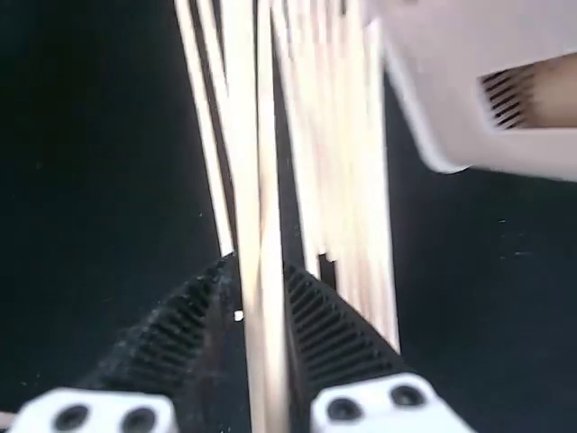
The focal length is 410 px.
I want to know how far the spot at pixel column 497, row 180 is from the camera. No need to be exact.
22 cm from the camera.
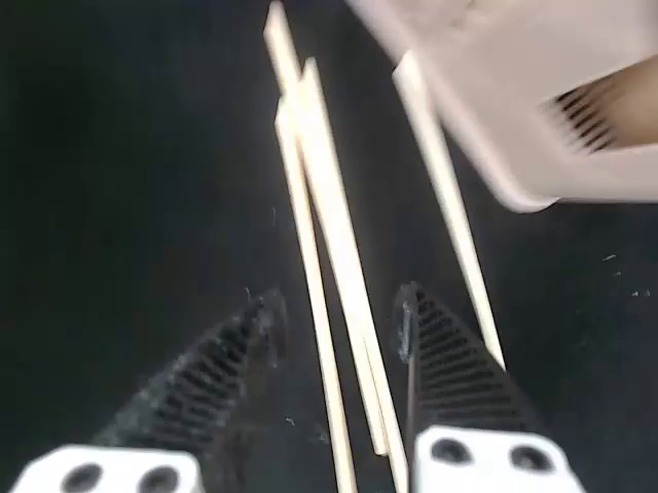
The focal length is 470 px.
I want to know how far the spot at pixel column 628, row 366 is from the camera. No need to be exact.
22 cm from the camera.
